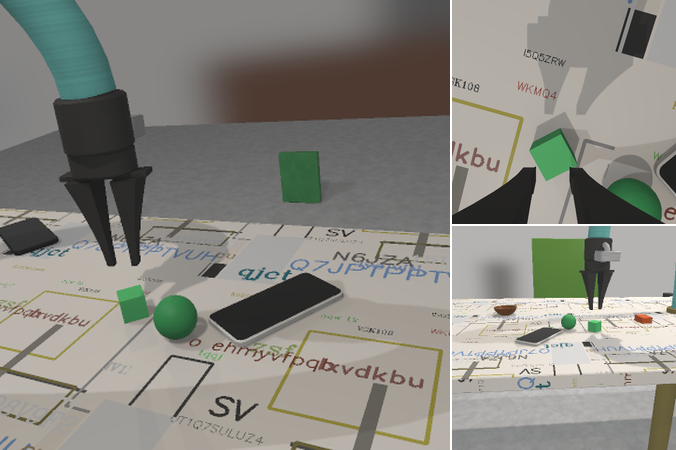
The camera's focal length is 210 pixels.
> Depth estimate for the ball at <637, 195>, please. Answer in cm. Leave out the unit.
16.5
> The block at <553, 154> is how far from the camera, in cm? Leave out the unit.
17.0
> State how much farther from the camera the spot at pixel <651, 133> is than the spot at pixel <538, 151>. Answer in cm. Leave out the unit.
3.2
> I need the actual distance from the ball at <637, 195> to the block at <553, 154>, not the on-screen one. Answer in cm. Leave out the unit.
7.2
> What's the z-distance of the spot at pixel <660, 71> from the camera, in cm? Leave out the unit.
19.5
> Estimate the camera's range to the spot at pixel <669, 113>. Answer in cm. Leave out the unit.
19.9
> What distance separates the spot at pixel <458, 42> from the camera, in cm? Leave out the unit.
18.6
